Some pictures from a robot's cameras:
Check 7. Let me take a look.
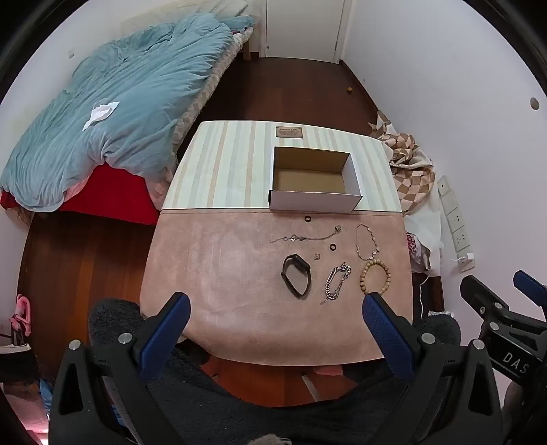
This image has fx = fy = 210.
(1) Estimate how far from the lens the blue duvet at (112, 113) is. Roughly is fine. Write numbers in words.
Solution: three hundred fifty-six millimetres
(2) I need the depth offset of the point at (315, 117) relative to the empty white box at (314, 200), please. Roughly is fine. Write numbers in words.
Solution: eight hundred sixty-three millimetres
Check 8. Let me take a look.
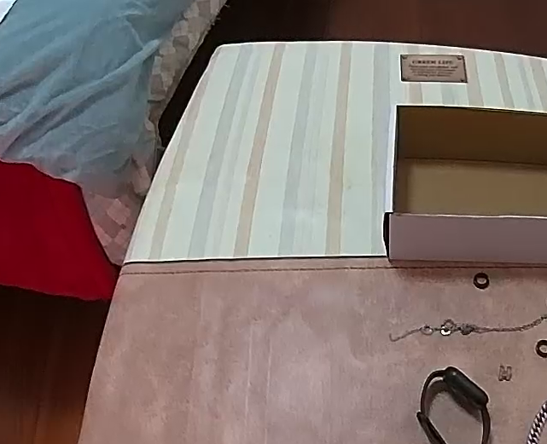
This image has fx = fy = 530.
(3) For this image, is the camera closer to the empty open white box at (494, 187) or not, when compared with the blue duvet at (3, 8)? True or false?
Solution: true
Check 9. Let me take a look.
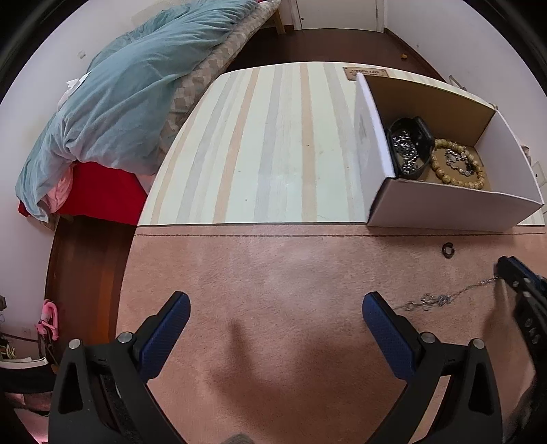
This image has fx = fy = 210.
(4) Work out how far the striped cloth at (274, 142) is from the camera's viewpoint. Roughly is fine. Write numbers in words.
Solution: two hundred ten millimetres
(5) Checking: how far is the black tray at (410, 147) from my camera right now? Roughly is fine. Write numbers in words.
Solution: one hundred sixty-five millimetres
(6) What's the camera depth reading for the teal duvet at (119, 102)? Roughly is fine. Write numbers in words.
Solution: two hundred millimetres
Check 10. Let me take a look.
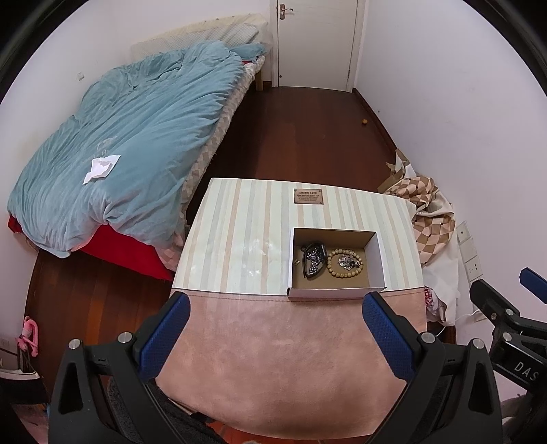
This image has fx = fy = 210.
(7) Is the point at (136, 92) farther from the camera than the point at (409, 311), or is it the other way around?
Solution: the point at (136, 92)
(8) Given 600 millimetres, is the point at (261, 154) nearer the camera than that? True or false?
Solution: false
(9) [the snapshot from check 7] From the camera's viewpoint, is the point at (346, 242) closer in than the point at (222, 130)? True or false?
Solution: true
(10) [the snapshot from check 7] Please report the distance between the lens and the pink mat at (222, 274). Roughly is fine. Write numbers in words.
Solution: three hundred seventy-five millimetres
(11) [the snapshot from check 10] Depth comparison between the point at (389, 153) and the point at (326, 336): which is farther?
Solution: the point at (389, 153)
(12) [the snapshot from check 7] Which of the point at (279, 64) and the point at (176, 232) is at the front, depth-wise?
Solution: the point at (176, 232)
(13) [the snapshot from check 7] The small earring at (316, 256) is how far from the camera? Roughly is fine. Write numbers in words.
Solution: three hundred ninety-three millimetres
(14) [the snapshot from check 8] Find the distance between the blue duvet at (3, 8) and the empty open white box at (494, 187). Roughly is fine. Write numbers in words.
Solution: five hundred eighty-three millimetres
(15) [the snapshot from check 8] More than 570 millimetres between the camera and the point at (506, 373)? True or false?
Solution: false
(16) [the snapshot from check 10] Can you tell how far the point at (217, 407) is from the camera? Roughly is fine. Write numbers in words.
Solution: two hundred seventy-seven millimetres
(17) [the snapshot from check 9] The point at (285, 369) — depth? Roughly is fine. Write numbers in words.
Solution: one hundred thirty-three millimetres
